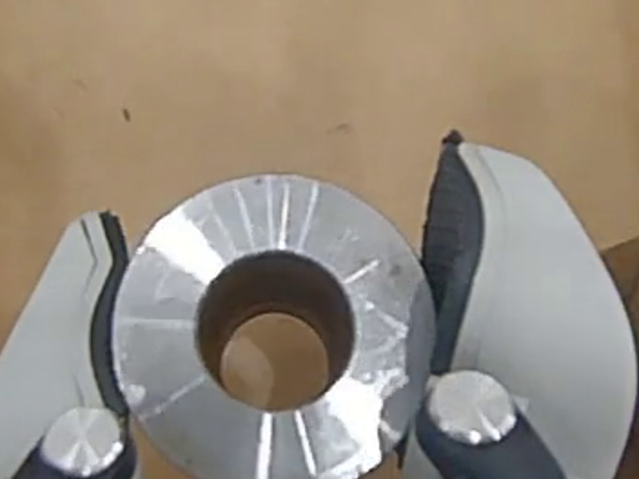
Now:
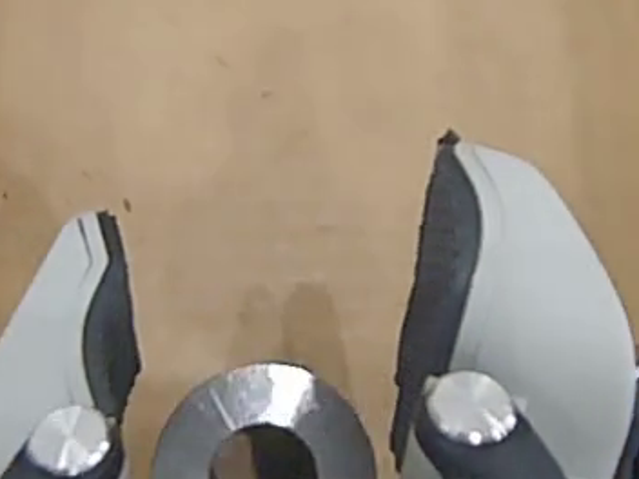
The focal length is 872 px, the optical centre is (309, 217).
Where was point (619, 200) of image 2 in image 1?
out of view
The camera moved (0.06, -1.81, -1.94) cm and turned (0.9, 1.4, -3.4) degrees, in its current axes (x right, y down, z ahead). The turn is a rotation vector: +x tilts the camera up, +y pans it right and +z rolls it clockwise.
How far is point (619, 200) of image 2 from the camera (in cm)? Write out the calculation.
Same point in image 1: out of view, so can't triangulate
Estimated depth ≈ 20.9 cm
